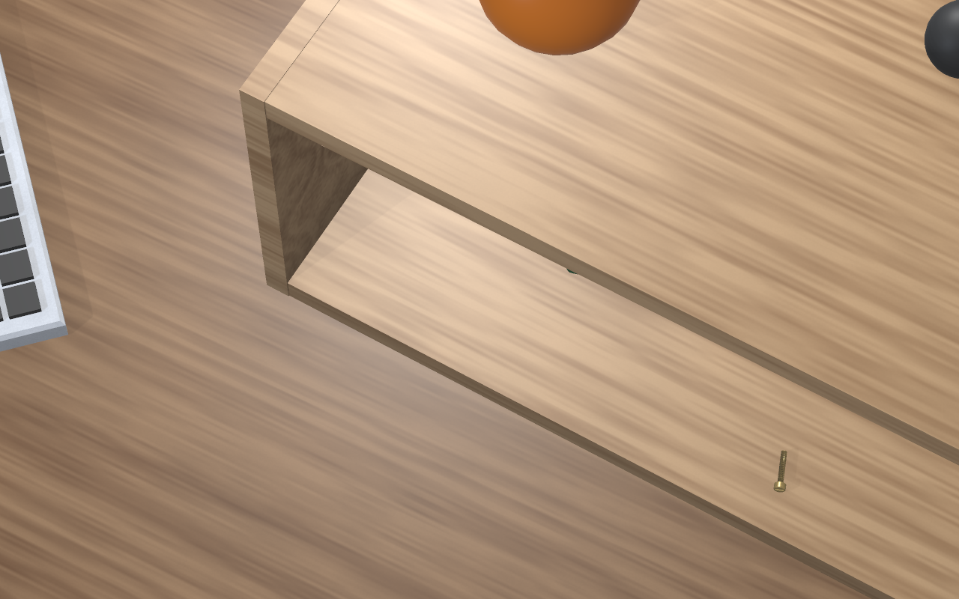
The distance separating point <912, 168> and the bolt at <781, 477> is roughly 18.1 cm.
Point <796, 163> has a depth from the camera of 107.5 cm.
The range from the camera to the bolt at <781, 477> is 117.9 cm.
The real-world distance between point <495, 306> and point <456, 55> is approximately 16.9 cm.
The range from the camera to point <912, 168> is 107.4 cm.
The estimated depth of point <366, 183> from the camera is 126.0 cm.
Point <359, 133> sits 108.1 cm from the camera.
Going straight from point <285, 290> to point <796, 163> covers 29.0 cm.
